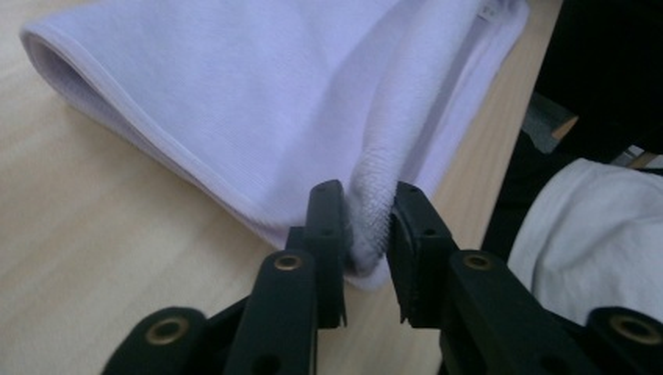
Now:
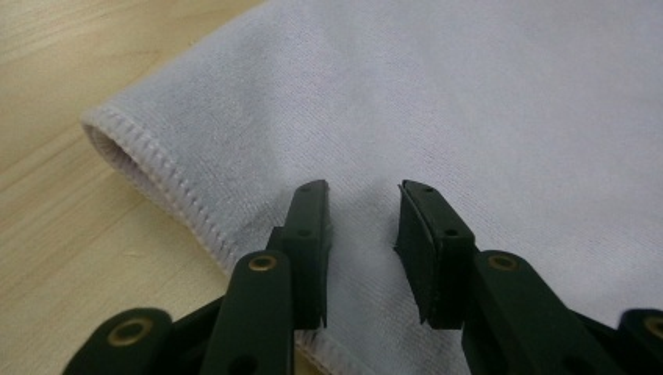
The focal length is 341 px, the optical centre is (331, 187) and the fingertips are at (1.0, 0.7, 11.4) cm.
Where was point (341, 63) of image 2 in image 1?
[233, 18]
